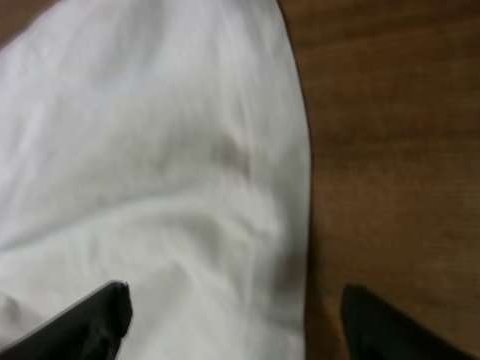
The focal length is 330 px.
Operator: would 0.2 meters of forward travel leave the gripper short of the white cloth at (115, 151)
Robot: No
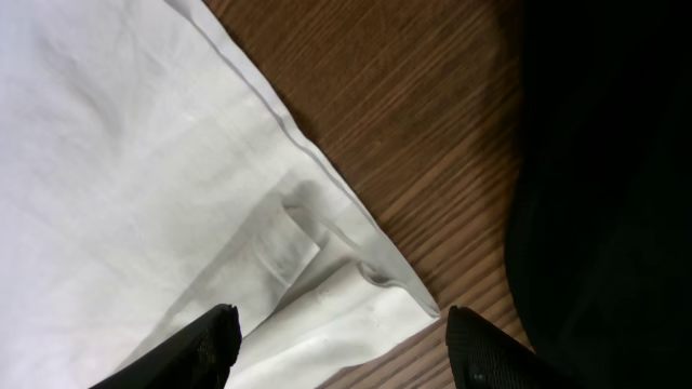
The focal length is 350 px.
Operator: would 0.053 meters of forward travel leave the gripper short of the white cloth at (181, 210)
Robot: Yes
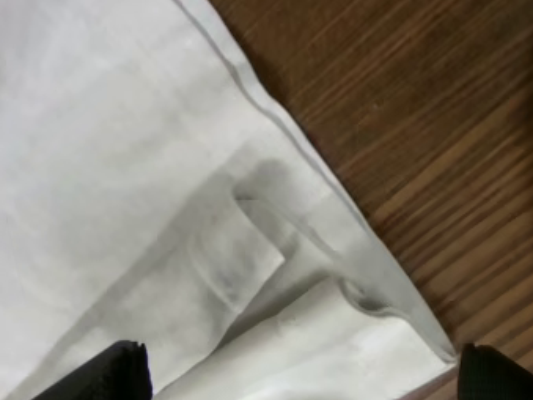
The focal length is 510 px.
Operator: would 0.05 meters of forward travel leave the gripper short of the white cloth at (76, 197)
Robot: Yes
